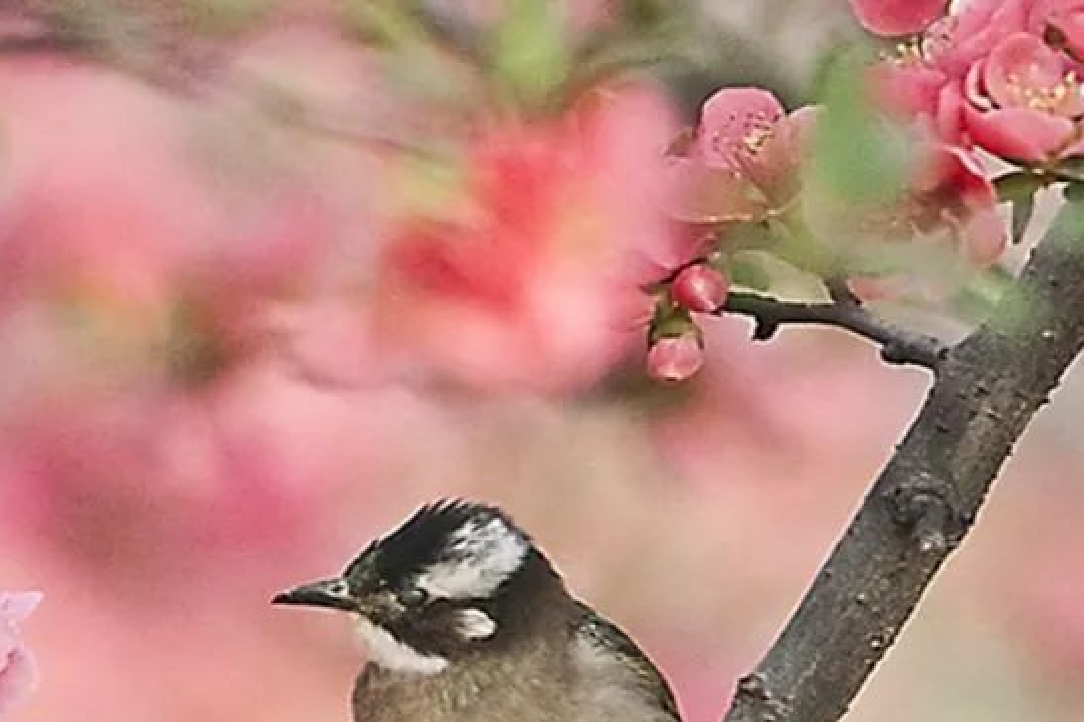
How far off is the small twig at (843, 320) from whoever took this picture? 68.4 cm
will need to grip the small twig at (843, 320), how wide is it 0.6 cm
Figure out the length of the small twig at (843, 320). 3.9 cm
